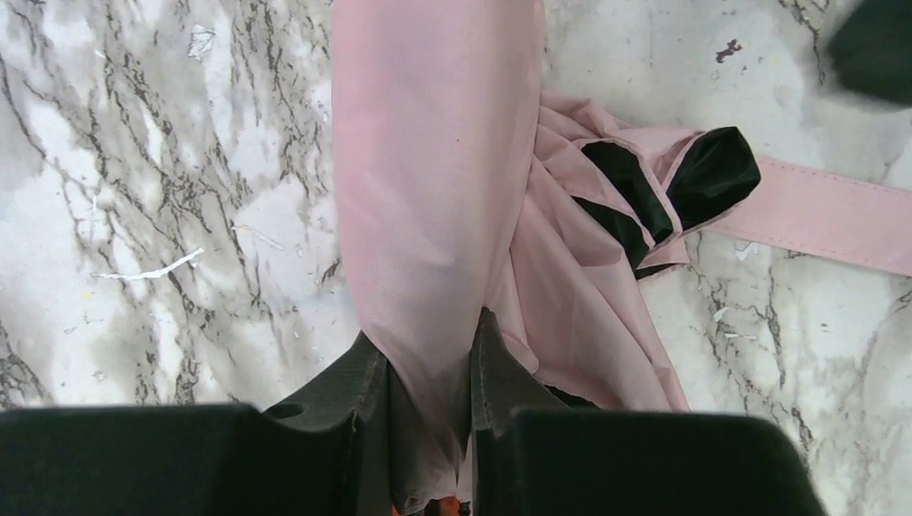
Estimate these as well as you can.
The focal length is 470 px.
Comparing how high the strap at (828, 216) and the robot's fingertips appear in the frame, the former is higher.
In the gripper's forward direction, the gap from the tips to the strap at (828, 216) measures 4.0 cm.
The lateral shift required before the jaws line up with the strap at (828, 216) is 14.4 cm to the right.
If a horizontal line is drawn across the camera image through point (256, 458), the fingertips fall above it.
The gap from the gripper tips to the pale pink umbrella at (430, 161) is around 6.3 cm.
